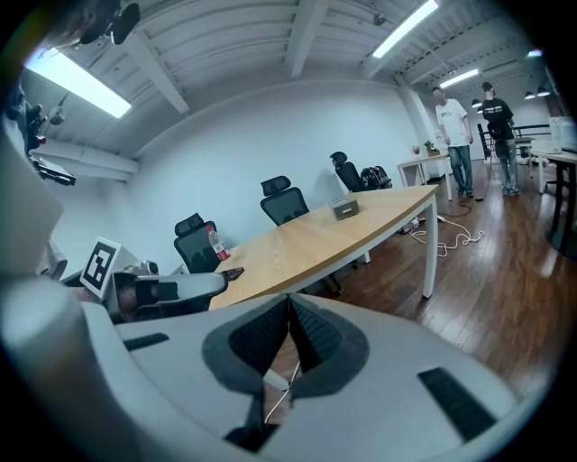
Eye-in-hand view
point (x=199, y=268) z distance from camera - 125.8 cm
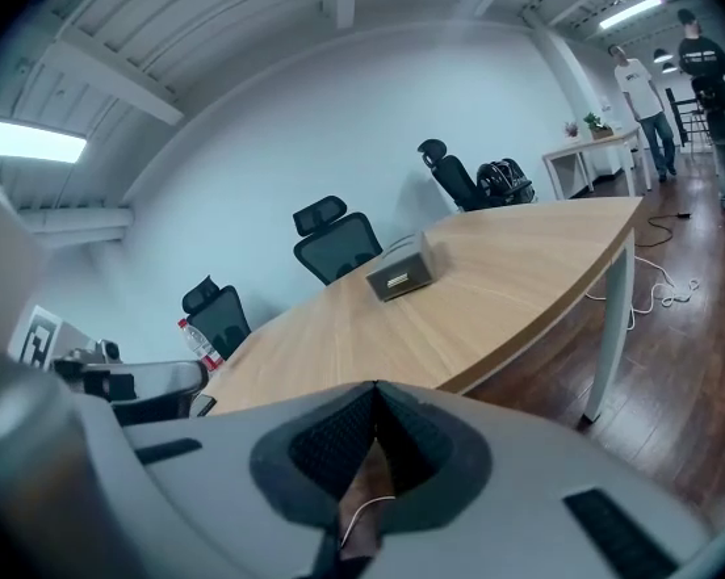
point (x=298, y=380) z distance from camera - 31.0 cm
